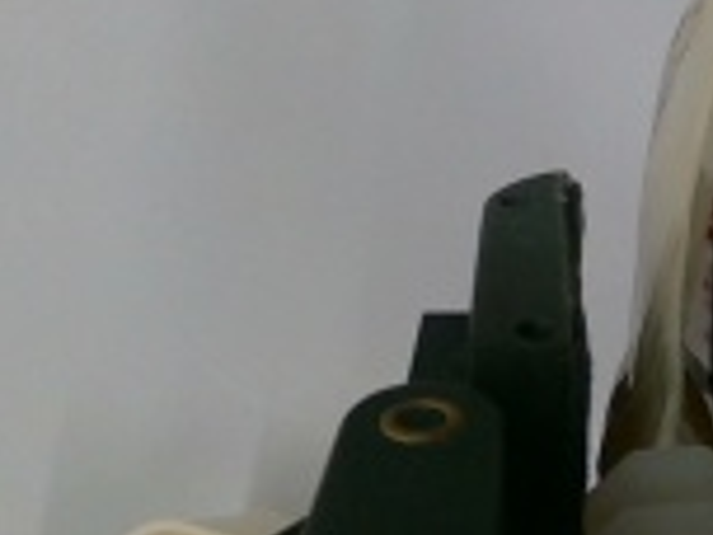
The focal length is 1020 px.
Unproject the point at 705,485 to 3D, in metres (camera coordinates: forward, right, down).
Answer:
(0.082, 0.029, 0.018)

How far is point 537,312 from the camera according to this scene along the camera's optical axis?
0.09 metres

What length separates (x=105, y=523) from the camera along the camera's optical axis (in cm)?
38.0

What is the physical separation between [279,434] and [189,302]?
0.182 feet

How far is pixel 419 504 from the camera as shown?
0.219ft

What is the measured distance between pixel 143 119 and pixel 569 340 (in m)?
0.31

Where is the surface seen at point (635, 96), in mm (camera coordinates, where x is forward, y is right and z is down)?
(285, 81, -50)

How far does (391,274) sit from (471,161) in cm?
4.4

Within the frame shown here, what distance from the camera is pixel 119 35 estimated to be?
37.9 cm

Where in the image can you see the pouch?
(696, 143)

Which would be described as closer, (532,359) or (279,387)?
(532,359)

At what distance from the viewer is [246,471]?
351 millimetres

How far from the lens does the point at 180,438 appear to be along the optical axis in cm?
36.4

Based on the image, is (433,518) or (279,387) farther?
(279,387)

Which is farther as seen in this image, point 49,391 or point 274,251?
point 49,391

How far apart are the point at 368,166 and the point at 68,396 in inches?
5.63

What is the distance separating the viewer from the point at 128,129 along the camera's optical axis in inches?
14.81

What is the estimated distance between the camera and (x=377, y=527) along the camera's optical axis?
6.5cm
